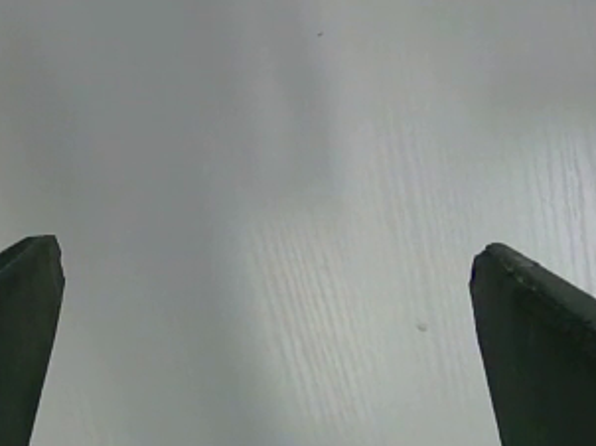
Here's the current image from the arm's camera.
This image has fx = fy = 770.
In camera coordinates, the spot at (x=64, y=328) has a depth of 13.2 in.
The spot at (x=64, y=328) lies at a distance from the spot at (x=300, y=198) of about 4.6 in.
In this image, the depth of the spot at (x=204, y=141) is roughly 12.9 in.
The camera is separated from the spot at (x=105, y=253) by 13.1 in.
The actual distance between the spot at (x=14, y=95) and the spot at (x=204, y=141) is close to 3.2 in.
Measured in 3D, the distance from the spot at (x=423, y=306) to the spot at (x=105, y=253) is 5.6 in.
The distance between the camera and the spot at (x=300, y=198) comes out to 13.2 in.
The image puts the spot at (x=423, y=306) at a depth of 13.7 in.
